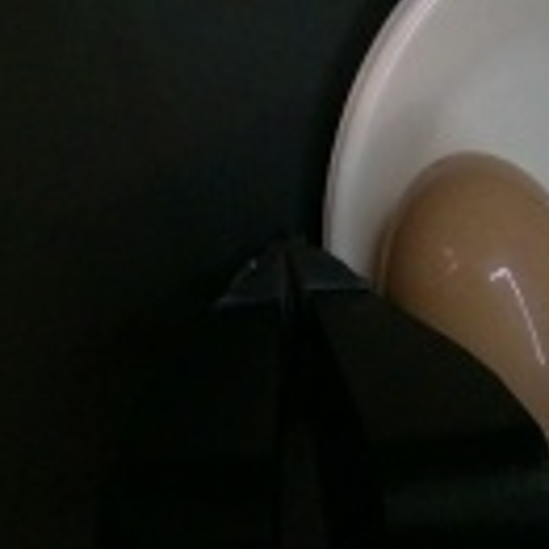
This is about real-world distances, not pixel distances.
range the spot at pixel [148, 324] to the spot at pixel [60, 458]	2.8 cm.
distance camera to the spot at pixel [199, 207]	13.3 cm.
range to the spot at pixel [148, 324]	13.7 cm.
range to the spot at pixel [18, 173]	12.6 cm.
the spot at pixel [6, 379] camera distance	13.4 cm.
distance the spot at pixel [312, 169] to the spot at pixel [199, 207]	2.4 cm.
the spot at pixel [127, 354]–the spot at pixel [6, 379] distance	2.5 cm.
